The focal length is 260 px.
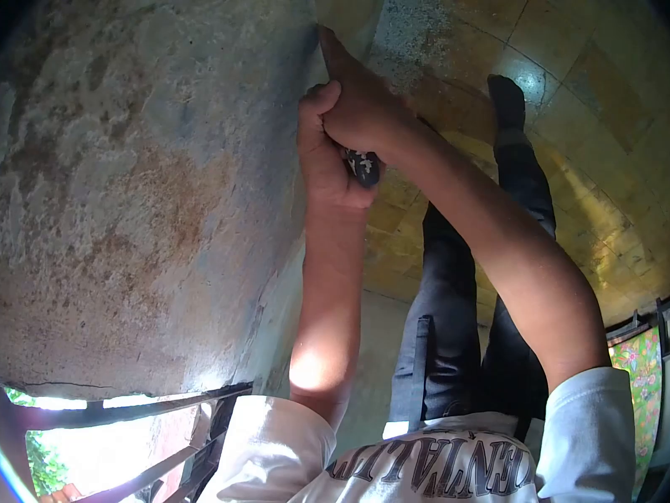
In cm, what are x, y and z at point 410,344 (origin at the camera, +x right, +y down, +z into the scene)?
(15.1, 18.6, 47.6)

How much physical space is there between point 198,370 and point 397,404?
1.210 ft

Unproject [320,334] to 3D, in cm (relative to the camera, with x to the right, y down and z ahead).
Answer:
(-1.6, 8.9, 26.6)

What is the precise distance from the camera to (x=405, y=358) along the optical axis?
18.56 inches

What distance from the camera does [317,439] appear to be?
0.725 ft

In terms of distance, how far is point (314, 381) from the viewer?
275 millimetres

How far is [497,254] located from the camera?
0.546 feet

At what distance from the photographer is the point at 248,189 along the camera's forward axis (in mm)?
233

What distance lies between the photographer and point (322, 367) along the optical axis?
0.271 metres

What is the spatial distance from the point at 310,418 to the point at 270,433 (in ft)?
0.169

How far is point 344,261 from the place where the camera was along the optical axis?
0.245 metres

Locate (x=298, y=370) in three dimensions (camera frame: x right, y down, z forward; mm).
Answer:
(-45, 143, 285)

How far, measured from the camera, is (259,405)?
0.246 m

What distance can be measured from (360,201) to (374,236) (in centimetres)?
111.8

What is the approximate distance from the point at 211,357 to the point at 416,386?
1.152ft

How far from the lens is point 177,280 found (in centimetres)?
15.7
